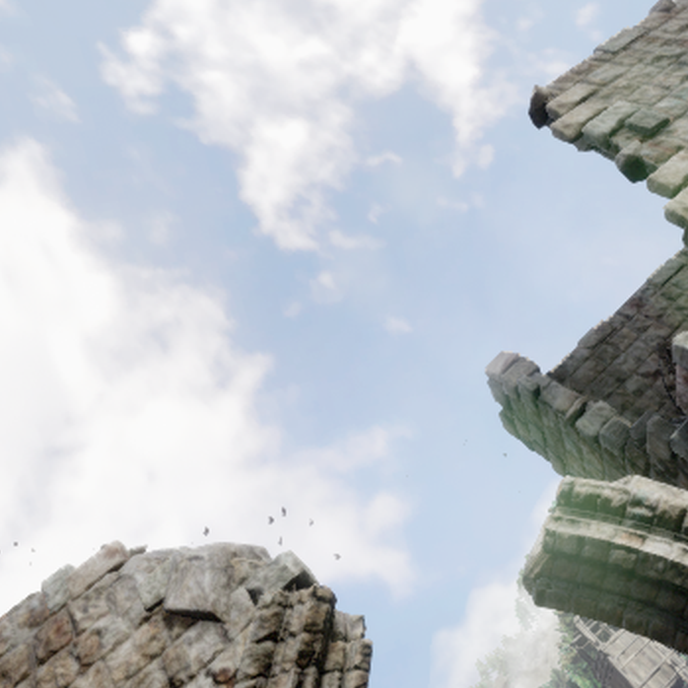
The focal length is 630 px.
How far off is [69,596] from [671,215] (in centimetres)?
613

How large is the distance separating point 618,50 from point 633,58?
33cm

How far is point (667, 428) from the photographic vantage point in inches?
273

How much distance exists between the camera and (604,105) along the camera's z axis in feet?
23.8

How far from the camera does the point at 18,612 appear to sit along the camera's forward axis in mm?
5635

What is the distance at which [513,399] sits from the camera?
10552mm

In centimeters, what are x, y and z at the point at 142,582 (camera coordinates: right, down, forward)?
(-144, 173, 534)

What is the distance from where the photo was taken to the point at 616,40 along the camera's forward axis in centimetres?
812

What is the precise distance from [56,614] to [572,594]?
3857 mm

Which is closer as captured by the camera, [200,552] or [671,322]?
[200,552]

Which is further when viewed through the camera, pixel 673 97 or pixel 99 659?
pixel 673 97

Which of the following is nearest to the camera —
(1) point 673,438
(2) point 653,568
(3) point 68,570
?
(2) point 653,568

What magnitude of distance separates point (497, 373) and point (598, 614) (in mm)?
6285

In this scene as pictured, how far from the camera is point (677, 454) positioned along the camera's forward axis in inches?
275

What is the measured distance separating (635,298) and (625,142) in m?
6.18

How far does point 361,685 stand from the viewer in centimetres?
455

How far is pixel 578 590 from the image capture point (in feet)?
14.0

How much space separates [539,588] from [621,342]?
27.5 feet

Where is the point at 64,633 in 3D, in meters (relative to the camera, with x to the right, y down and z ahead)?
(-1.97, 2.06, 5.35)

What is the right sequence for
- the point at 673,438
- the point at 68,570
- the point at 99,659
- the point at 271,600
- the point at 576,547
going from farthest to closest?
the point at 673,438, the point at 68,570, the point at 99,659, the point at 271,600, the point at 576,547

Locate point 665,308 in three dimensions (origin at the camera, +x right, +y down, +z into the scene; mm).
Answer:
(6360, -707, 11619)

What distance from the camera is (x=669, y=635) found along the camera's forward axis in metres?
3.93

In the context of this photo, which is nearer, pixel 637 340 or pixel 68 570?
pixel 68 570
